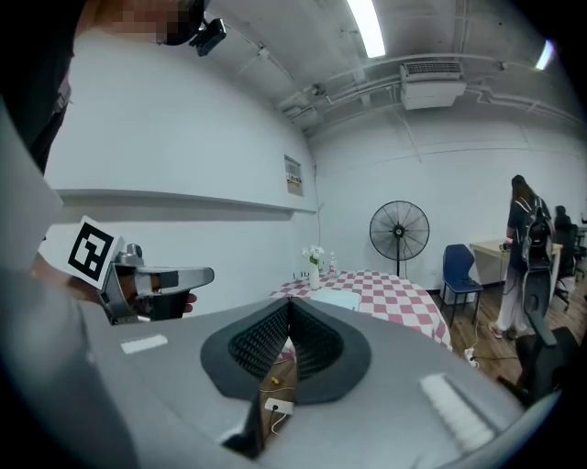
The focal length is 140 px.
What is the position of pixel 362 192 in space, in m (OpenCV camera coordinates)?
(1.097, -0.593, 1.976)

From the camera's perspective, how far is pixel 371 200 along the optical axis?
6.247 ft

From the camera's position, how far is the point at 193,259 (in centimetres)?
89.5

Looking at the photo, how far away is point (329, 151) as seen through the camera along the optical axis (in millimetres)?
2207

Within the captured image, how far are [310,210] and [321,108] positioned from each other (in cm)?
166.0

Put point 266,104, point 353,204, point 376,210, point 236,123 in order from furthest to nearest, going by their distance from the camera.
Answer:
point 353,204, point 376,210, point 266,104, point 236,123

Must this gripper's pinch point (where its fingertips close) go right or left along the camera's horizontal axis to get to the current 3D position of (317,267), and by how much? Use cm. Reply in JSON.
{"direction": "right", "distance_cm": 18.7}

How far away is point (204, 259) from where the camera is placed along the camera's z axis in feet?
3.15

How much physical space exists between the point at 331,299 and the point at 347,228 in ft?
5.53

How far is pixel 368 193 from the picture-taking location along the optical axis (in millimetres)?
1928

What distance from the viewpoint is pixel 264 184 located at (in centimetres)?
135.7

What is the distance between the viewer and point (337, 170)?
217.8cm

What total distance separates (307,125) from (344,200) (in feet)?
4.87

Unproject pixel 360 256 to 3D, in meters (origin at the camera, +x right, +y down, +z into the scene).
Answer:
(1.081, 0.405, 2.026)

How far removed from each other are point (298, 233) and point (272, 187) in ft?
2.46

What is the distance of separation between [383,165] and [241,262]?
231.0 centimetres

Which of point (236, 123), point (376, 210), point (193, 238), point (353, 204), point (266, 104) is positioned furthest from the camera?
point (353, 204)

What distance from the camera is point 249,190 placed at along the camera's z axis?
1.19 m

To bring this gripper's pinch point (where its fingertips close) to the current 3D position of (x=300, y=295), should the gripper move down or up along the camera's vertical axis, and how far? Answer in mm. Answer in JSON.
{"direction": "down", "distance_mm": 359}

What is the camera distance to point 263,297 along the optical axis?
141.6cm

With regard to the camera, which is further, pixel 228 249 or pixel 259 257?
pixel 259 257

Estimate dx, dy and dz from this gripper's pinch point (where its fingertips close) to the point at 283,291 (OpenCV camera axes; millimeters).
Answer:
(-48, 374, 824)

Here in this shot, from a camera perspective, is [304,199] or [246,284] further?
[304,199]

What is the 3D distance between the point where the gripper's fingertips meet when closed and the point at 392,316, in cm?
67.0

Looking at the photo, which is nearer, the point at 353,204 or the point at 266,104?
the point at 266,104

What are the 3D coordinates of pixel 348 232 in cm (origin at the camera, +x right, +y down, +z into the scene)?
(90.0, 1.8, 213.3)

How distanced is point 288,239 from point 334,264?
92.7 cm
